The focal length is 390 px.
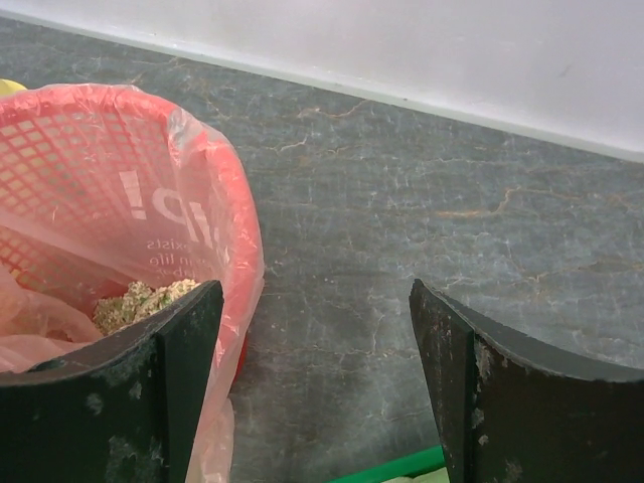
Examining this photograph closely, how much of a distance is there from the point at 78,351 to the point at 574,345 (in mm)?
463

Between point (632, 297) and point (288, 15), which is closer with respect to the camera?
point (632, 297)

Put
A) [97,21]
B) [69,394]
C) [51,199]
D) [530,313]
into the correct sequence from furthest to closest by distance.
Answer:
[97,21]
[530,313]
[51,199]
[69,394]

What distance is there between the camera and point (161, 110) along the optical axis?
25.8cm

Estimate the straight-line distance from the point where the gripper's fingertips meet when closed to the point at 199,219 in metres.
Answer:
0.18

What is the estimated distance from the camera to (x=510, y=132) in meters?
0.55

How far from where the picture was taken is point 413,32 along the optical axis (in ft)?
1.66

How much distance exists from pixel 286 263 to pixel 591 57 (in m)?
0.44

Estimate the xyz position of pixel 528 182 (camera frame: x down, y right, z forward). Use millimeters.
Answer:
(-77, 271, 508)

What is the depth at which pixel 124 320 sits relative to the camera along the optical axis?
0.39 meters

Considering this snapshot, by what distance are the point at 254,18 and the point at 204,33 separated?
0.10 m

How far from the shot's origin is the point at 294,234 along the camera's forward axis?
0.47 m

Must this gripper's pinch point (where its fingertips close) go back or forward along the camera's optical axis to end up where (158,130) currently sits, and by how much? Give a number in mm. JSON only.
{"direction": "forward", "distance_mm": 113}

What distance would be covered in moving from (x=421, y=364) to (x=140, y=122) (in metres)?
0.33

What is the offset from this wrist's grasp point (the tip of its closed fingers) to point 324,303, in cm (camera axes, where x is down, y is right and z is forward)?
(4.8, 0.7, 27.8)

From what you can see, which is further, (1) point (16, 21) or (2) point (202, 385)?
(1) point (16, 21)

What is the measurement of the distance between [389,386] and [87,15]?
0.72m

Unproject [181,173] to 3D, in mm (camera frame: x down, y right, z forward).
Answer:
(-46, -92, 261)

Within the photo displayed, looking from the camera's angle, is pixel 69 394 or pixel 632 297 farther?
pixel 632 297

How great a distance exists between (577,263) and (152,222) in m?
0.46

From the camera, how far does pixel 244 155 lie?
1.706ft

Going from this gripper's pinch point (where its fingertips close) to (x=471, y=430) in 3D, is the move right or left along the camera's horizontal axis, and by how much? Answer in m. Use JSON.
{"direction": "right", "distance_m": 0.039}

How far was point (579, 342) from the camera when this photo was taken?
1.348ft

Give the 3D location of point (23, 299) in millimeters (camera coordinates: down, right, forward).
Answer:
(46, -236, 309)

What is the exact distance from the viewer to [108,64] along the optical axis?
60.0 centimetres

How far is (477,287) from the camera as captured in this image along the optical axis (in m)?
0.44

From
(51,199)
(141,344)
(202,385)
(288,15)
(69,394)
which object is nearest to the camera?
(69,394)
